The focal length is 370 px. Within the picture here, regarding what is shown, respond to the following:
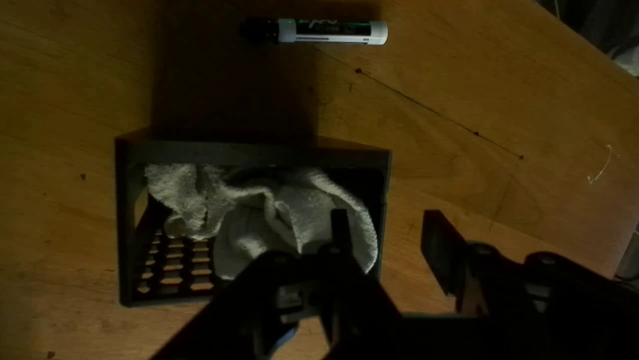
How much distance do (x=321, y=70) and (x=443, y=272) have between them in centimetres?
21.8

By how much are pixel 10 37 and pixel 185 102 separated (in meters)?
0.115

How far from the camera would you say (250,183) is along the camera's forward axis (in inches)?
7.81

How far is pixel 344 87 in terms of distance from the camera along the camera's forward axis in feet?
1.056

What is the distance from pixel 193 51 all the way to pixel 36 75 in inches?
4.15

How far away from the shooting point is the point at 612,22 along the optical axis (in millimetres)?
1558

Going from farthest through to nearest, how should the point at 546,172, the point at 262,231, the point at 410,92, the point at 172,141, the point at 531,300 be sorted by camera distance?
the point at 546,172 → the point at 410,92 → the point at 262,231 → the point at 172,141 → the point at 531,300

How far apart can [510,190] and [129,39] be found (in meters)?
0.391

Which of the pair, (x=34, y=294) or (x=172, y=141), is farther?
(x=34, y=294)

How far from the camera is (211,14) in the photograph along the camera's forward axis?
27.8 centimetres

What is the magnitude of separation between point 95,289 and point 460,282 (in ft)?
0.921

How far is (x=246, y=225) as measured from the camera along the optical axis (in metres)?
0.200

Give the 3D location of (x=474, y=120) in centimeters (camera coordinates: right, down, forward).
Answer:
(15.5, -6.2, 37.1)

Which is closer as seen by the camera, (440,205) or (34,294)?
(34,294)

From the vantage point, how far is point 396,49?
330 mm

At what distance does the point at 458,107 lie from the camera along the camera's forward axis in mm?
362

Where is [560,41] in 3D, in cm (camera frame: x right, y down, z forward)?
(25.2, -14.8, 38.6)

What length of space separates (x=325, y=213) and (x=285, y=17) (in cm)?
18.3

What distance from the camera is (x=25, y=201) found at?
0.263 m

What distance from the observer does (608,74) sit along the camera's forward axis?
1.364 feet

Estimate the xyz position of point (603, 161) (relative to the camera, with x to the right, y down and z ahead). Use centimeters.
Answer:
(33.9, -2.5, 44.0)

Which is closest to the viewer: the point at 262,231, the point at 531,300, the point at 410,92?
the point at 531,300

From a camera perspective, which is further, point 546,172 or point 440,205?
point 546,172
